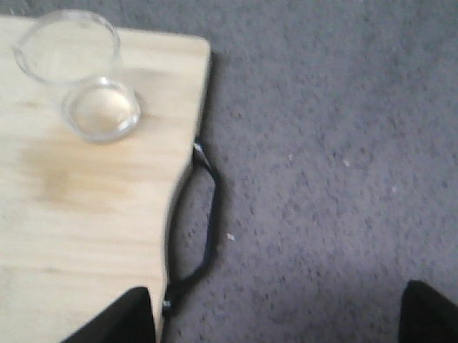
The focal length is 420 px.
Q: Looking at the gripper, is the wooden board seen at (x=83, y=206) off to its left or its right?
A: That's left.
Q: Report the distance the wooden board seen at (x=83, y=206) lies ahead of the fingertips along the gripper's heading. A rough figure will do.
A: It's 12 centimetres.
